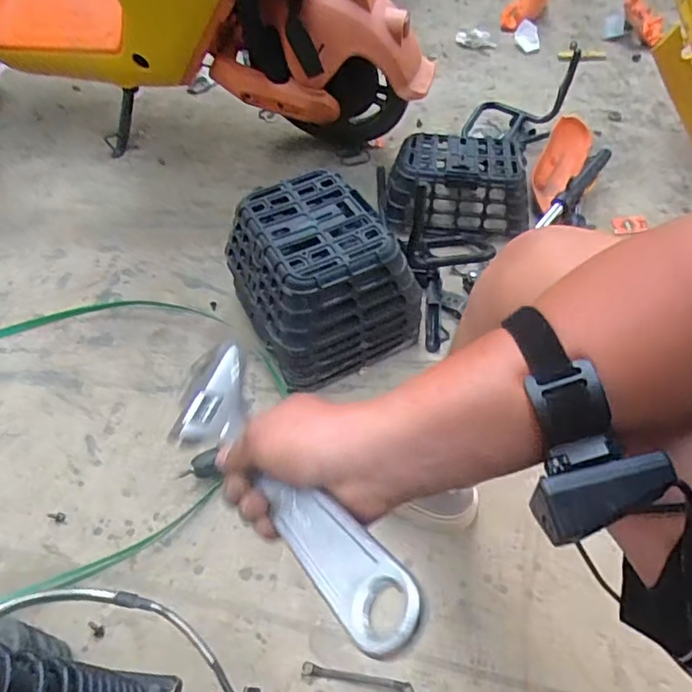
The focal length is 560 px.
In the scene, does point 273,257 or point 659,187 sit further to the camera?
point 659,187

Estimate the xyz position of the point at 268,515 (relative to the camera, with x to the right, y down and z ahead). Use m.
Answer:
(-0.046, 0.100, 0.328)

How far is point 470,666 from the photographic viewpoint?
2.297 ft

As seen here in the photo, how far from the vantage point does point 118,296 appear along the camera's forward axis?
1.108 meters

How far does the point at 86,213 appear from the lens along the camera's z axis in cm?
129.3

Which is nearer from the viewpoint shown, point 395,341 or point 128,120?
point 395,341

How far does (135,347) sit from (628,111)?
1496 mm

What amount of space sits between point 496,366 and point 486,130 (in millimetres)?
1341

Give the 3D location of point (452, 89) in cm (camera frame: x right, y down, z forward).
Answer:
(31.0, -74.4, 161.4)

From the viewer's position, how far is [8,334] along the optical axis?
1.059 m

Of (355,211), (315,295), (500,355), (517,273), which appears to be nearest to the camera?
(500,355)

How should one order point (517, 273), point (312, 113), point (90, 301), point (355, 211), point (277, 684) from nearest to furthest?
point (517, 273), point (277, 684), point (355, 211), point (90, 301), point (312, 113)

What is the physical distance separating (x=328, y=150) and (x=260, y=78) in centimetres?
27.2

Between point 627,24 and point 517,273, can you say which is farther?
point 627,24

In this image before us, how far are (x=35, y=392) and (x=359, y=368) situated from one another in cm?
57.1

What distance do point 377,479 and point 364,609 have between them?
73 millimetres

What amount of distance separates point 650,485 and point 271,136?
1347 mm

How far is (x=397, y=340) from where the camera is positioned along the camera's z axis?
0.965 m

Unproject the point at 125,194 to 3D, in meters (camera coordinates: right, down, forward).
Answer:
(-0.533, -0.366, 1.345)

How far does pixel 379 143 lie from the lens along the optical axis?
4.714ft

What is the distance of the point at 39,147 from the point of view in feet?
4.724

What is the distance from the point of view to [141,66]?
127.3 cm

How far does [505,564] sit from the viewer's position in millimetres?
777
